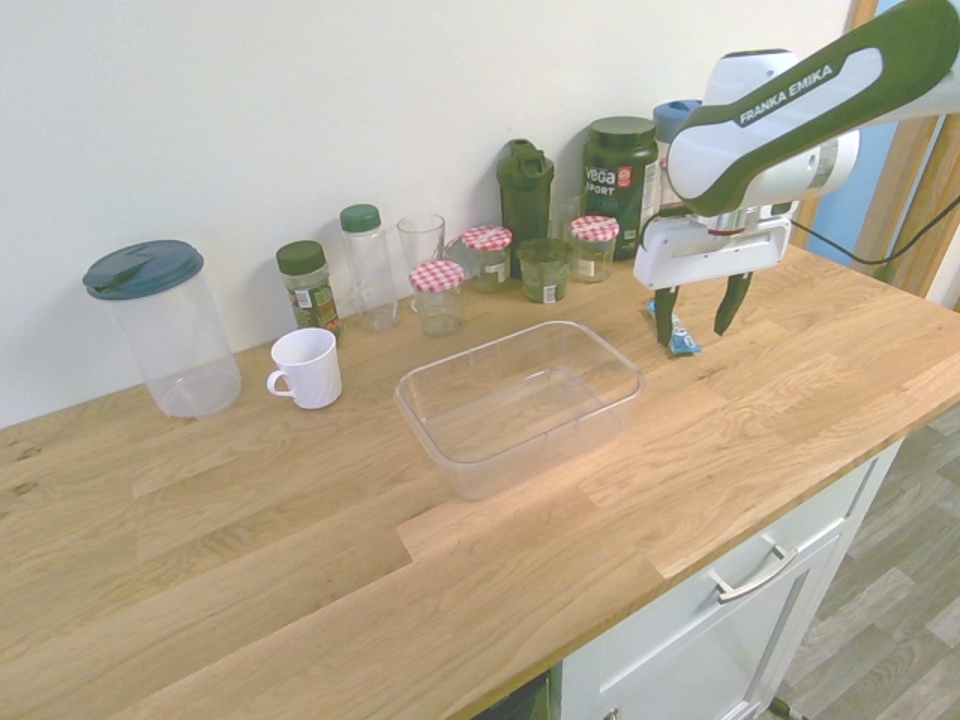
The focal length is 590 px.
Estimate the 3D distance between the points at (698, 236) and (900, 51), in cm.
32.1
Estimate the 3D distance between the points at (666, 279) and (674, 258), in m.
0.027
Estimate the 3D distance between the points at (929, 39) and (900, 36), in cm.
1.6
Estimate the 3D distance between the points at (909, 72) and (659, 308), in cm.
41.0
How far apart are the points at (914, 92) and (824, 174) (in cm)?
17.0
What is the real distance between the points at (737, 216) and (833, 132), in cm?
23.1
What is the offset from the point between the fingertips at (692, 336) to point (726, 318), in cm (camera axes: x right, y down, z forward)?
4.1, -2.3, -1.5
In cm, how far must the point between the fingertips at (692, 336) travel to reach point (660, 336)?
5.0
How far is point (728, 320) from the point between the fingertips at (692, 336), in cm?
5.0
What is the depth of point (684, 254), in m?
0.701
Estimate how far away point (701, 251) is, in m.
0.707
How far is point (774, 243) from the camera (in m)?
0.730
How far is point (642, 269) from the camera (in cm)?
70.3
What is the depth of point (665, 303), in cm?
74.4
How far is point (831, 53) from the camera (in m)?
0.411
